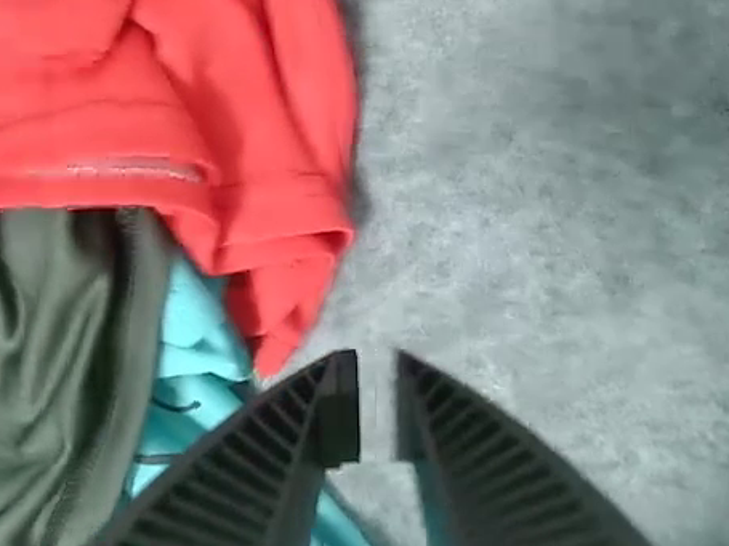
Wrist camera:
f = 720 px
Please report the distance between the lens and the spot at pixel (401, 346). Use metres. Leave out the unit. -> 0.234
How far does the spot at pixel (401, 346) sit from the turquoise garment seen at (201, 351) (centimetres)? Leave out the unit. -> 6.2
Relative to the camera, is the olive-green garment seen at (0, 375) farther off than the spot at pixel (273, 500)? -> Yep.
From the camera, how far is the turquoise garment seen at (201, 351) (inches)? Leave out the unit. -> 8.5
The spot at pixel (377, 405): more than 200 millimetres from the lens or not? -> Yep.
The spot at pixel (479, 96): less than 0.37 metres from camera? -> Yep.
